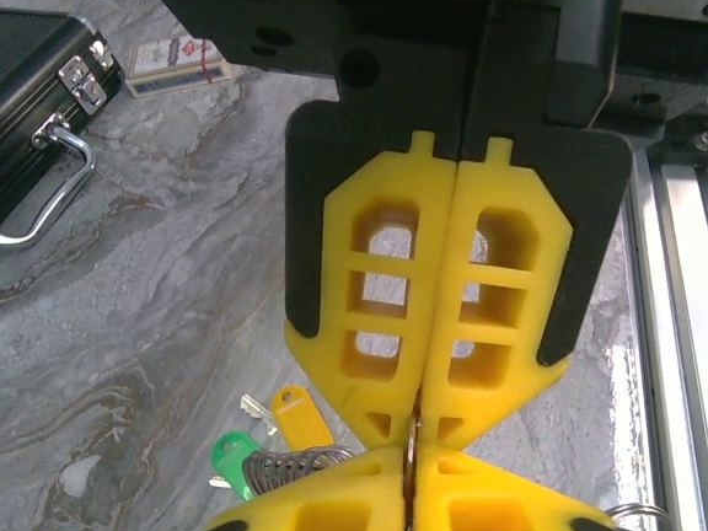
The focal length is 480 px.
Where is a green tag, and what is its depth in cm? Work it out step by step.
Location: (231, 460)
Edges: (232, 487), (236, 432)
Apparent size = sqrt((236 - 232)**2 + (487 - 432)**2) = 55 px
Physical size ~ 2.7 cm
Distance = focal length * physical size / apparent size = 480 * 2.7 / 55 = 23.6 cm
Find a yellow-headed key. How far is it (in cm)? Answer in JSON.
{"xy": [299, 416], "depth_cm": 25.5}
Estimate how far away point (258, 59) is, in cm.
8.9
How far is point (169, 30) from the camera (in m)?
0.49
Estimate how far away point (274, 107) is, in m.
0.41
